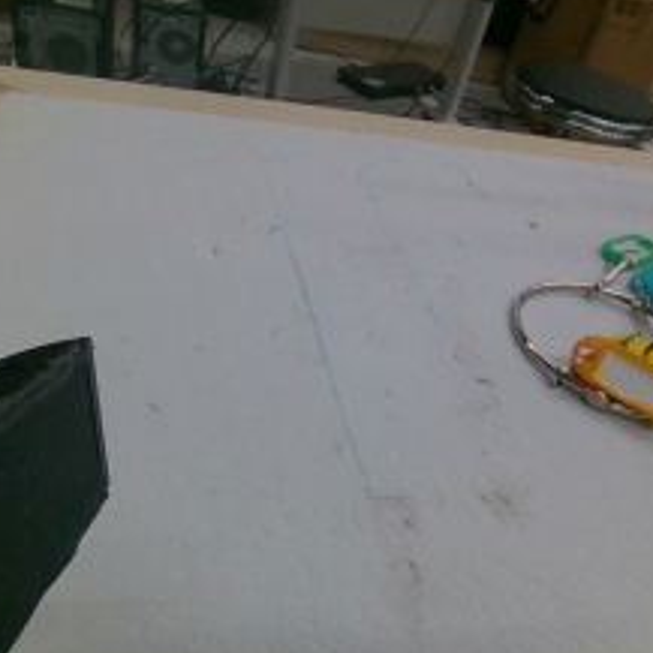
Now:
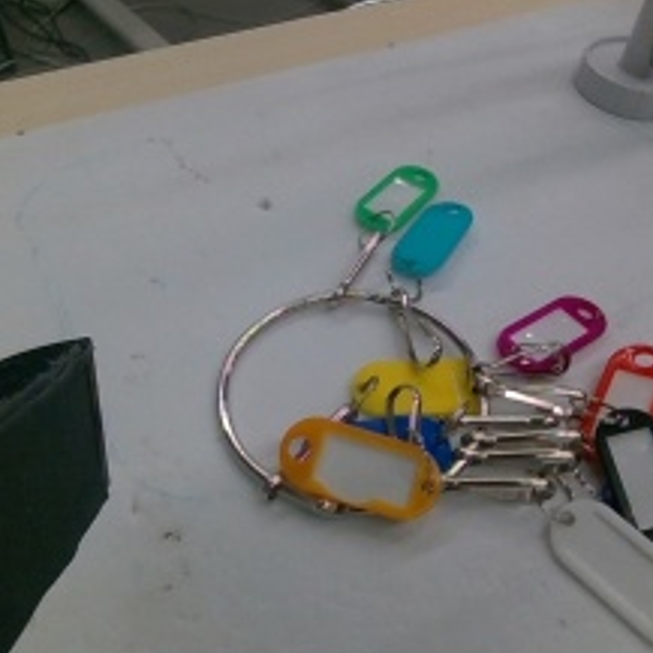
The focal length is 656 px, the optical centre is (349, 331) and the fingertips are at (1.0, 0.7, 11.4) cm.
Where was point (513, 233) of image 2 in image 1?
out of view
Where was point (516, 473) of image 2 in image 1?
out of view
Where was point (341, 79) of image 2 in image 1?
[584, 173]
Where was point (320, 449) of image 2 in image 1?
[602, 358]
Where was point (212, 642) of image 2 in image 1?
[518, 448]
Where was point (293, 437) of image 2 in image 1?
[583, 345]
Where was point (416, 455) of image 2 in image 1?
out of view
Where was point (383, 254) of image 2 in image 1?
[625, 278]
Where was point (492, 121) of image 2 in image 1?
out of view
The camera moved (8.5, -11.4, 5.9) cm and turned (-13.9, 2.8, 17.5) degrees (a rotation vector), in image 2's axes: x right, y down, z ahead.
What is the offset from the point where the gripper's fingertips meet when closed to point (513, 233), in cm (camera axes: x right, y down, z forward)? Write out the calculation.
Match in image 1: out of view, so can't triangulate
Estimated depth ≈ 27.5 cm
Right of the camera = (x - centre x) × depth / focal length = (513 - 349) × 27.5 / 656 = 6.9 cm
Down from the camera = (y - centre y) × depth / focal length = (233 - 331) × 27.5 / 656 = -4.1 cm
Offset = (right, down, depth) - fingertips = (6.9, -4.1, 27.5) - (1.0, 0.7, 11.4) = (5.9, -4.8, 16.1) cm
If I closed now, would that point be between the fingertips? no
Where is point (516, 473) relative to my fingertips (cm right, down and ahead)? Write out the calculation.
Match in image 1: out of view, so can't triangulate
Estimated depth ≈ 19.9 cm
Right of the camera = (x - centre x) × depth / focal length = (516 - 349) × 19.9 / 656 = 5.1 cm
Down from the camera = (y - centre y) × depth / focal length = (473 - 331) × 19.9 / 656 = 4.3 cm
Offset = (right, down, depth) - fingertips = (5.1, 4.3, 19.9) - (1.0, 0.7, 11.4) = (4.1, 3.6, 8.5) cm
If I closed now, would that point be between the fingertips? no
